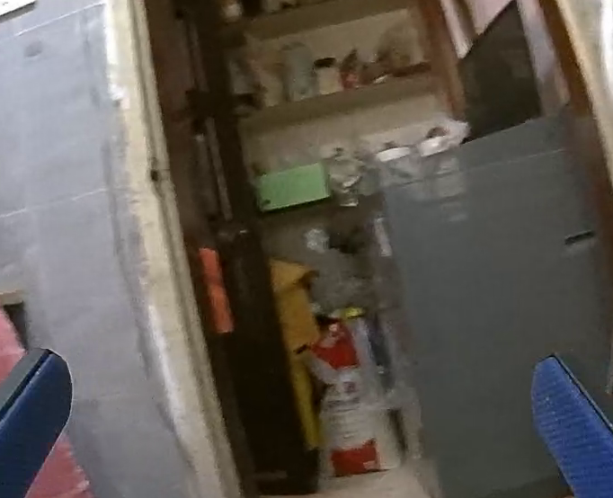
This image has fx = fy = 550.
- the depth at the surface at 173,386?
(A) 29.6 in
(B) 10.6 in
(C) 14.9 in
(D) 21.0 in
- (A) 29.6 in
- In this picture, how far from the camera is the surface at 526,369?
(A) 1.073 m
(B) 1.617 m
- (A) 1.073 m
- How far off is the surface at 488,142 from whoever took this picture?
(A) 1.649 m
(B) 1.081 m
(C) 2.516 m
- (B) 1.081 m
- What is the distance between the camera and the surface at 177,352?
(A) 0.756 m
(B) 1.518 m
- (A) 0.756 m
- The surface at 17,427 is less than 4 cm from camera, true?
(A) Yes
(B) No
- (B) No
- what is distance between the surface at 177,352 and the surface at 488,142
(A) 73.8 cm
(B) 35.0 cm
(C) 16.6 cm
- (A) 73.8 cm
